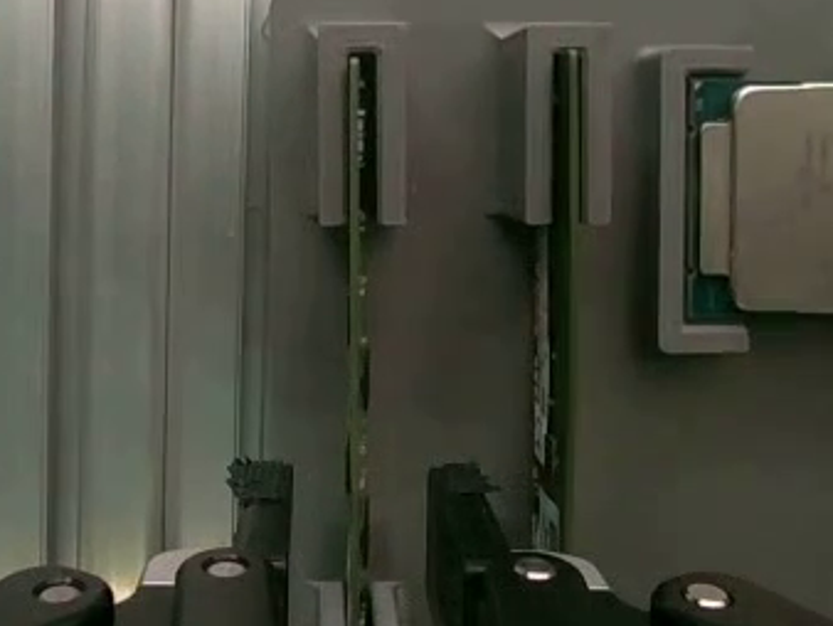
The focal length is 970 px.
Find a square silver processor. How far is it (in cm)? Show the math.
Pixel: (829, 178)
Opposite edges: (831, 85), (831, 311)
Size in pixels = 311 - 85 = 226 px
Real size ≈ 4.3 cm
Distance = focal length · real size / size in pixels = 970 · 4.3 / 226 = 18.5 cm
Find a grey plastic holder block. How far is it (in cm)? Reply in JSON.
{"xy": [528, 48], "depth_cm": 17.0}
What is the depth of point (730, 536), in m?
0.197
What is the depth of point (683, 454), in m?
0.196
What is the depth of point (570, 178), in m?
0.166
